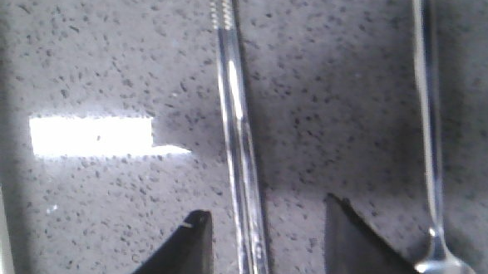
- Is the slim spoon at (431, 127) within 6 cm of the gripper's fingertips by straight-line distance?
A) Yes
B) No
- B
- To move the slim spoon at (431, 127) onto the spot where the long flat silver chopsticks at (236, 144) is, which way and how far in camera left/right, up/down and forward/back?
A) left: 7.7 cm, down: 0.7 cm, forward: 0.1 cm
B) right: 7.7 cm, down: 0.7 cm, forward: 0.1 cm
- A
